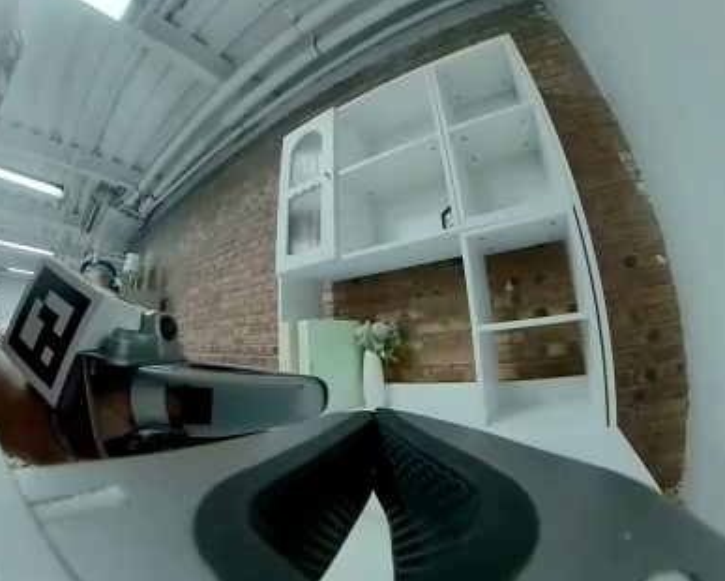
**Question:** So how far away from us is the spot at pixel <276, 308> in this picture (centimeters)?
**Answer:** Close to 153.0 cm.

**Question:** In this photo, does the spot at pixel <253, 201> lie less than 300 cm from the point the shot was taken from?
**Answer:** Yep

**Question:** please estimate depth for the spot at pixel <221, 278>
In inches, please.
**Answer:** 75.5 in from the camera.

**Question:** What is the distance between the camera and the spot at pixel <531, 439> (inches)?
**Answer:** Around 19.7 in.

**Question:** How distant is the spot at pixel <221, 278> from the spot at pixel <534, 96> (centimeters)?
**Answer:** I get 201.9 cm.

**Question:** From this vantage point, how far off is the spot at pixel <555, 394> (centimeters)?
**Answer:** Looks like 69.1 cm.

